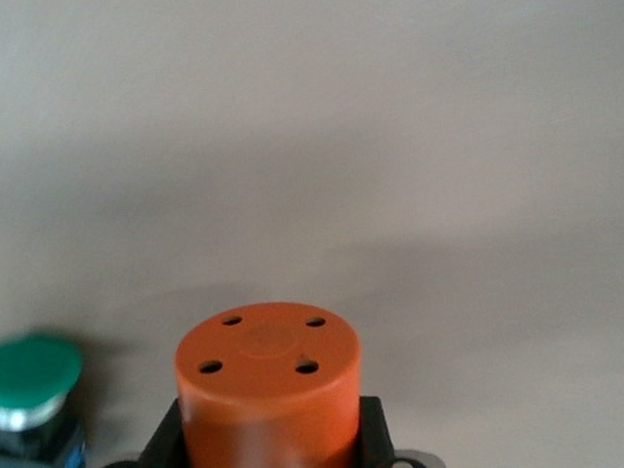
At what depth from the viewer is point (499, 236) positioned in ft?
0.643

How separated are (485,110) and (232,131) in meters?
0.087

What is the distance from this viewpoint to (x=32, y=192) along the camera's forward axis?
195 mm

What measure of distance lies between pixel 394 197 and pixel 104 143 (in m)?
0.105

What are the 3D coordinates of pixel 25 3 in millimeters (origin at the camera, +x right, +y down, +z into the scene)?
(-93, -75, 171)

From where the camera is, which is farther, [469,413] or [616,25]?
[469,413]

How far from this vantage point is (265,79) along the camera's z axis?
0.178m

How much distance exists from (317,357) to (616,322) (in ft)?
0.466

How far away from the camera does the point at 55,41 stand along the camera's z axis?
0.575 feet

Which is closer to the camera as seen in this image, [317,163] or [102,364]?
[317,163]

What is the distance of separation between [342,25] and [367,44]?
0.033 feet

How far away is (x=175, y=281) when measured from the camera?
20.7 cm

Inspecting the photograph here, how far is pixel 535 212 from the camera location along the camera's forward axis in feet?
0.632

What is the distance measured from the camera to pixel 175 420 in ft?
0.473

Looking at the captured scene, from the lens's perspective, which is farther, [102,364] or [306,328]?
[102,364]

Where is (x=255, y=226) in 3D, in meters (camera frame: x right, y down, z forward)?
(-0.021, -0.003, 0.197)

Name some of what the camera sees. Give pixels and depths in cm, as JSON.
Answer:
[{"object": "green button", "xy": [21, 410], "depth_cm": 19.3}]

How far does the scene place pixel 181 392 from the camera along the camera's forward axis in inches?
4.99
